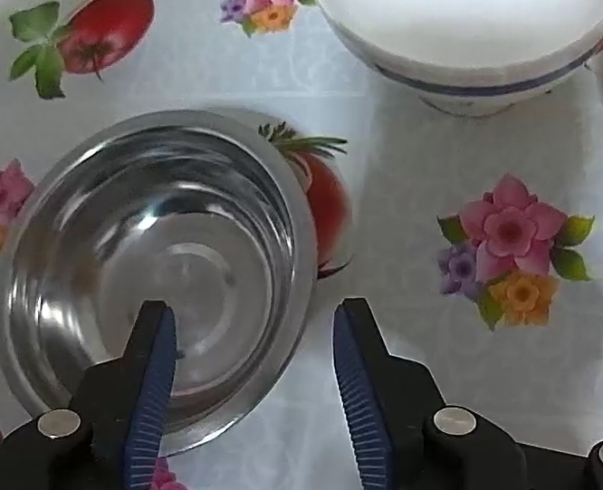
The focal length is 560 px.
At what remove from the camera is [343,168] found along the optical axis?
0.222 m

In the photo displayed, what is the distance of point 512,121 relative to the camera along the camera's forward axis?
21.0 cm

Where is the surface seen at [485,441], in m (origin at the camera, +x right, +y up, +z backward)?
(0.029, -0.031, -0.080)

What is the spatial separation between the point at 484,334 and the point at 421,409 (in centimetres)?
10.6

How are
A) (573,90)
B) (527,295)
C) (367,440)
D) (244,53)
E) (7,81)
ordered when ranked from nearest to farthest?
(367,440) → (527,295) → (573,90) → (244,53) → (7,81)

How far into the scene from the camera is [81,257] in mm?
214

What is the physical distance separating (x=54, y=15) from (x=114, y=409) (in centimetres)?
31.7

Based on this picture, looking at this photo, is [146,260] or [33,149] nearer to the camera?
[146,260]

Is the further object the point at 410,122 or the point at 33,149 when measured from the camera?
the point at 33,149

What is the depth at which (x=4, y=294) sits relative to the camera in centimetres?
19.3

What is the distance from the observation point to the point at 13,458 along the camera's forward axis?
0.068 meters

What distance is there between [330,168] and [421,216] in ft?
0.142

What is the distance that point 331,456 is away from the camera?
0.602 ft

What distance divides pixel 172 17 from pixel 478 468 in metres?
0.277

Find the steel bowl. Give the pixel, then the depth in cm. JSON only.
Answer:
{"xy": [160, 254], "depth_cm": 22.1}

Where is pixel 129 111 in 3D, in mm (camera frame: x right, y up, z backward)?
(-86, 66, -263)

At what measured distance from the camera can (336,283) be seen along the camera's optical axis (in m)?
0.206

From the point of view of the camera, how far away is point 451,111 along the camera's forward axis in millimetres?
217
